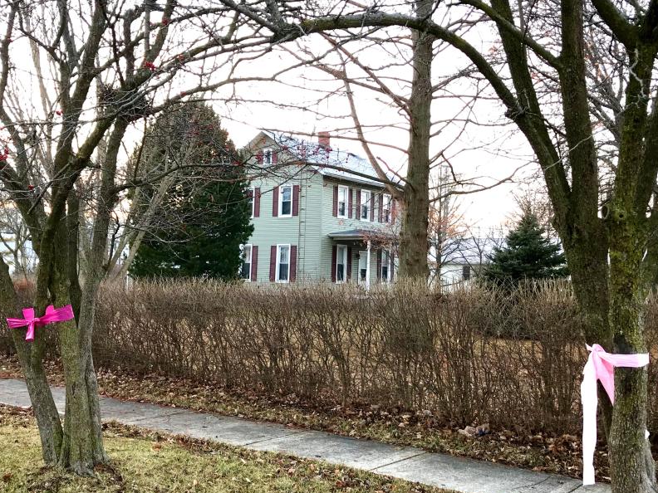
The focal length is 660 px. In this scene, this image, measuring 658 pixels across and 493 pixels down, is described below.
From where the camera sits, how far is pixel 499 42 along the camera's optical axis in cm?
782

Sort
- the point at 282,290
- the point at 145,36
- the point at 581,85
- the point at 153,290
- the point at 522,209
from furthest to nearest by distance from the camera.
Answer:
the point at 522,209 > the point at 153,290 > the point at 282,290 > the point at 145,36 > the point at 581,85

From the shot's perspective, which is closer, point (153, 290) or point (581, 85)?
point (581, 85)

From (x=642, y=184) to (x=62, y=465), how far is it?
4532 millimetres

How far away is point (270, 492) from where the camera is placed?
16.4 ft

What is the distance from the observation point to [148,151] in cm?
1414

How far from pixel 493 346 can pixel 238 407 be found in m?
3.56

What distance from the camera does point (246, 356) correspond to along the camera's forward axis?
29.3ft

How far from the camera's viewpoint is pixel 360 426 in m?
7.43

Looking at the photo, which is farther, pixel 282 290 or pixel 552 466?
pixel 282 290

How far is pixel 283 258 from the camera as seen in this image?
30.1 m

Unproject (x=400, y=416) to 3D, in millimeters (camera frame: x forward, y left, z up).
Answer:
(7464, -823, -1944)

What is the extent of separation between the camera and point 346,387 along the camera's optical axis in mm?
7882

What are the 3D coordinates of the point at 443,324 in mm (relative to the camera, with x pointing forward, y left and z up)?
(7078, -1239, -843)

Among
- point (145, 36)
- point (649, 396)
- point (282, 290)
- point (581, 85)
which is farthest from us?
point (282, 290)

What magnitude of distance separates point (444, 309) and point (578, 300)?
319 cm

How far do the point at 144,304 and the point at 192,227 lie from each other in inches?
355

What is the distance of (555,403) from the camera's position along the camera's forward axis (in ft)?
20.9

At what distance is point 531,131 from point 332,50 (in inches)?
53.5

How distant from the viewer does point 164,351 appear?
10.1 metres

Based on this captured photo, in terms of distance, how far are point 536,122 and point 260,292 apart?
18.2 feet

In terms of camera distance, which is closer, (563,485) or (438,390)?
(563,485)

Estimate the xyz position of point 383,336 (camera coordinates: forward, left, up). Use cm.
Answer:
(755, -63, -104)
